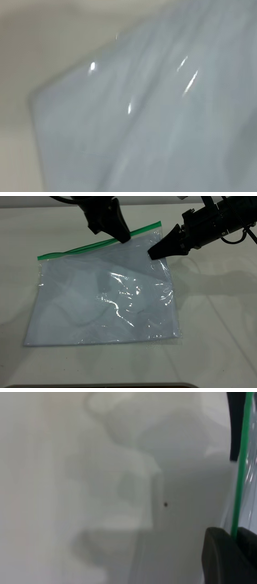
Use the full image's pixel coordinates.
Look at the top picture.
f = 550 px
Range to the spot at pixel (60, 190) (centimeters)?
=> 34.3 cm.
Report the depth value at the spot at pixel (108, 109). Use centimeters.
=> 35.7 cm.
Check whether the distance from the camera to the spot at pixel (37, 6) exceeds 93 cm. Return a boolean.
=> False
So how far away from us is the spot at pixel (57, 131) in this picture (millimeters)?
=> 374 mm.
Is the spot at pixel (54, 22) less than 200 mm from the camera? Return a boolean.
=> False
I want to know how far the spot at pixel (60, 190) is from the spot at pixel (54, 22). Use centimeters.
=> 15.5 cm.
